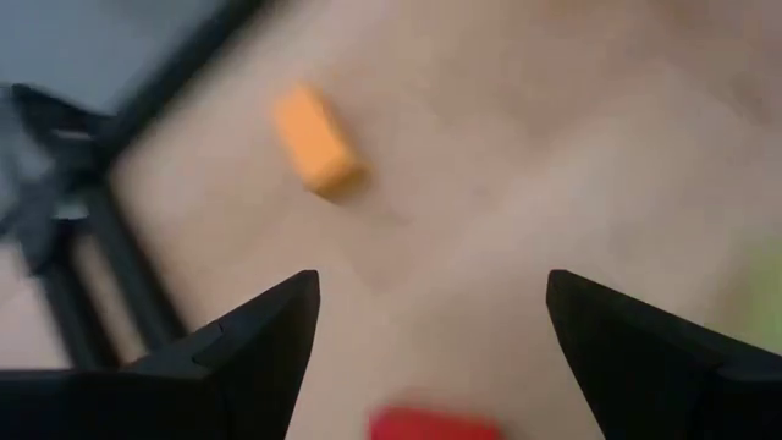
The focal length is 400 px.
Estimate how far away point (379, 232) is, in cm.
22.9
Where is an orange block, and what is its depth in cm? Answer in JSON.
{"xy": [326, 164], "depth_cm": 21.2}
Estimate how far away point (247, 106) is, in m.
0.269
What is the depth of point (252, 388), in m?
0.069
